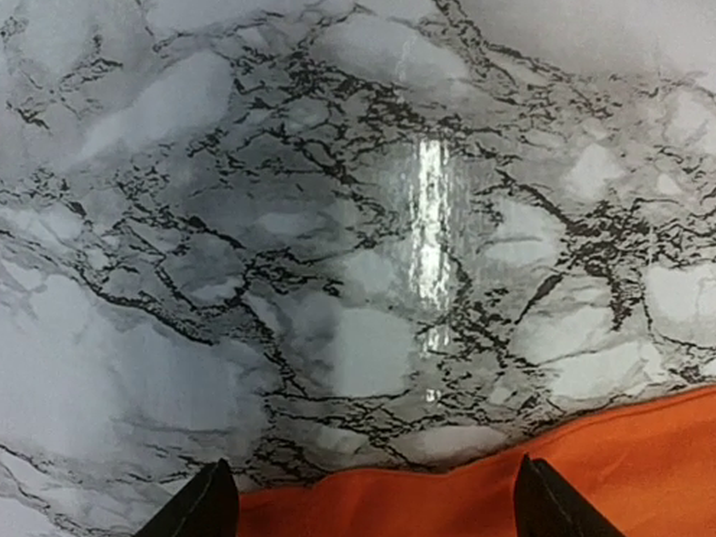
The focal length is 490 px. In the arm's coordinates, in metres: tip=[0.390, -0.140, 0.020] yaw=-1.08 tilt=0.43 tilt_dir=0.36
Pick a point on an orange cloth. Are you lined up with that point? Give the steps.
Orange cloth: at (710, 475)
Spot straight below the gripper: (372, 462)
Offset right in the picture ≈ 0.100 m
Offset up in the picture ≈ -0.019 m
Picture right, in the arm's axes = (cos(yaw), sin(yaw)) = (cos(-1.08), sin(-1.08)) = (0.471, -0.882)
Picture up, in the arm's axes = (-sin(yaw), cos(yaw)) = (0.882, 0.471)
Move = offset right · picture right + offset up · picture up = 0.100 · (0.471, -0.882) + (-0.019) · (0.882, 0.471) = (0.030, -0.097) m
New position = tip + move = (0.390, -0.140) + (0.030, -0.097) = (0.420, -0.237) m
Length of the move = √(0.030² + (-0.097)²) = 0.102 m
Lined up (within 0.02 m)? 0.102 ≥ 0.02, so no
